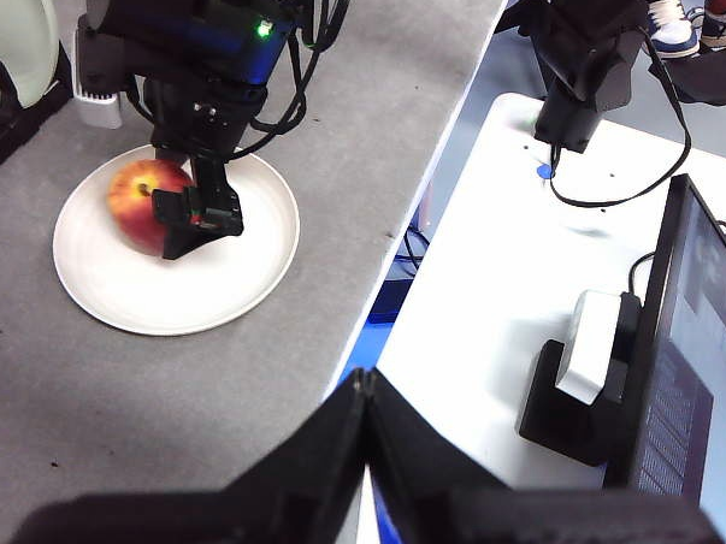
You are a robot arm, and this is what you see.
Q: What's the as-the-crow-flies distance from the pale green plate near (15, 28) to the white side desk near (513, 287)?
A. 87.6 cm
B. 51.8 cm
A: B
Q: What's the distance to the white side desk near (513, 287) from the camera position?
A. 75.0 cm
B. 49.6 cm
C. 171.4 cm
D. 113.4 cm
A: B
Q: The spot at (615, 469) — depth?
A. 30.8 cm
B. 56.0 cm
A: A
